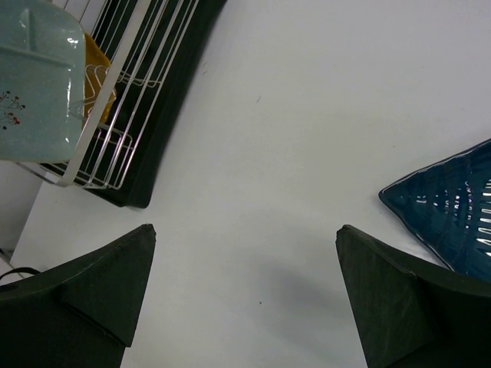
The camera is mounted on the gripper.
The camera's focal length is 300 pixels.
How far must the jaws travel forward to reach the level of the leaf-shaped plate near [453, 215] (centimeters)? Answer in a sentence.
Projected onto the approach axis, the distance from the fingertips to the leaf-shaped plate near [453, 215] comes to 7.2cm.
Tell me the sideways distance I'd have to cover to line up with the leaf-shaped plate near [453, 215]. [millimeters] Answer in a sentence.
The left-right offset of the leaf-shaped plate near [453, 215] with respect to the end effector is 183mm to the right.
